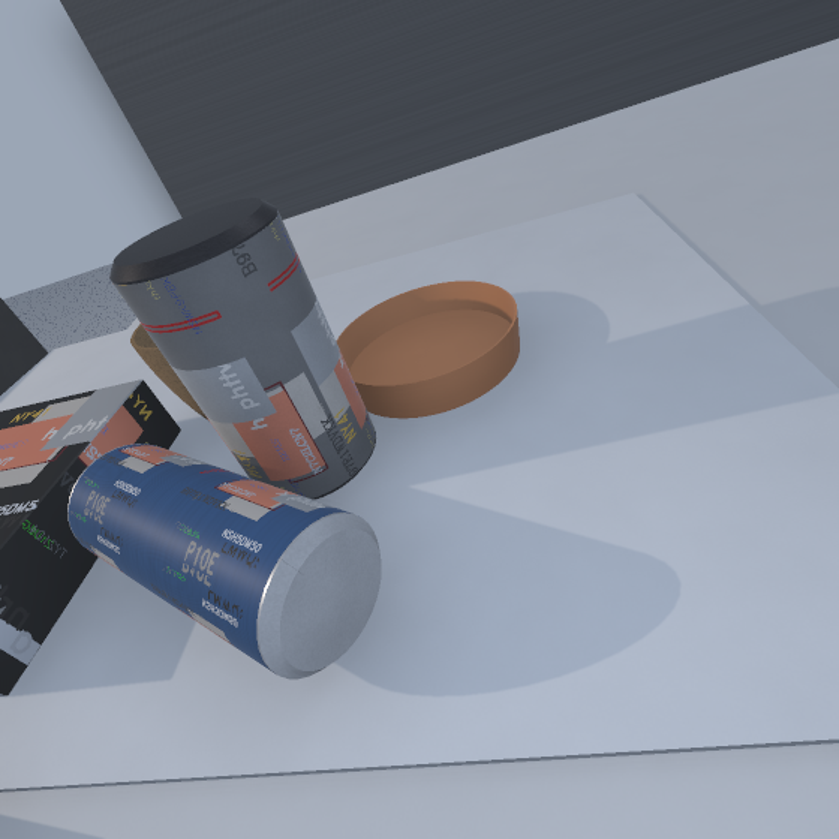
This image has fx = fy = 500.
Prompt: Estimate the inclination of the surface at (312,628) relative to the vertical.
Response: about 0°

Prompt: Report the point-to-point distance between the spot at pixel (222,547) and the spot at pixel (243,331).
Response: about 76 millimetres

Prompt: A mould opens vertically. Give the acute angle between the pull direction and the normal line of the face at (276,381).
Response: about 90°

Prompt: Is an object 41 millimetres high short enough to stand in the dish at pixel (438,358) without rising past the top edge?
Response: no

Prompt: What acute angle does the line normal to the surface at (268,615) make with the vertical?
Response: about 59°

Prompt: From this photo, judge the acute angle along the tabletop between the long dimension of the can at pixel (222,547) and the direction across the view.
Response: about 32°

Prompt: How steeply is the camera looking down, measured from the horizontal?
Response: about 37°

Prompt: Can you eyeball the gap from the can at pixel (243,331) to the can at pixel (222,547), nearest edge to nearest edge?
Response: about 8 millimetres

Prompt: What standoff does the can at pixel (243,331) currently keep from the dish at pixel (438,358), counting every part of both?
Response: about 5 millimetres

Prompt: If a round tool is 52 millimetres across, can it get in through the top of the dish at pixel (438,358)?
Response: yes

